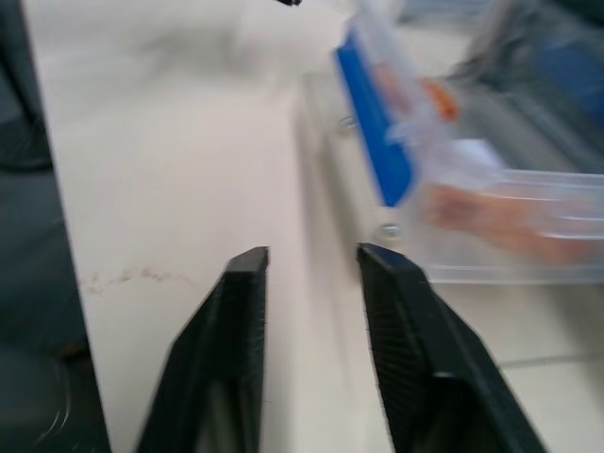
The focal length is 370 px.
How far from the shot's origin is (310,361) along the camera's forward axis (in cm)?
16.6

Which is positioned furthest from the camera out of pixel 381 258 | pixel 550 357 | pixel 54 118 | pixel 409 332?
pixel 54 118

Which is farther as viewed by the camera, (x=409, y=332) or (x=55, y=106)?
(x=55, y=106)

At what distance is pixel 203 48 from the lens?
39.2cm

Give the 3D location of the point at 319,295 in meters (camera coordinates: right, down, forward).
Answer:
(0.012, 0.036, 0.193)

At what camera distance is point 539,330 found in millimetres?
186

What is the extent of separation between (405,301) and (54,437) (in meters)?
0.41

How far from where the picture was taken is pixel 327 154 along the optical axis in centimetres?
27.9

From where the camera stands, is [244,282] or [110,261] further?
[110,261]

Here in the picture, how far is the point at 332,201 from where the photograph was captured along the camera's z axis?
0.800ft

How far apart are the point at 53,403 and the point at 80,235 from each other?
0.780 ft

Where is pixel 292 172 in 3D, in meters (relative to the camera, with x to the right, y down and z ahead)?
(-0.003, -0.037, 0.263)

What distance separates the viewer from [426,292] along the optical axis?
0.232 feet

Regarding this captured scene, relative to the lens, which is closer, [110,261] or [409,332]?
[409,332]

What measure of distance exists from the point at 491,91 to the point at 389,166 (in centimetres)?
22.3

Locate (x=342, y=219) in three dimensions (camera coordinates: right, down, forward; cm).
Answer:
(2.8, -0.4, 23.3)

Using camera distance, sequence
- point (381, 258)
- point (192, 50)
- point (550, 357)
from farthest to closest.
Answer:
point (192, 50), point (550, 357), point (381, 258)

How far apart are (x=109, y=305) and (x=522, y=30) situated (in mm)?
377

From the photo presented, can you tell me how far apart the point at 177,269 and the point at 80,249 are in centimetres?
5.8

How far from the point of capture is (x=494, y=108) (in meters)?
0.30

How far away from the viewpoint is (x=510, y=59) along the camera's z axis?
0.33 metres

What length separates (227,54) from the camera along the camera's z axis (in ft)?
1.27

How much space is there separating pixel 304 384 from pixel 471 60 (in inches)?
12.45
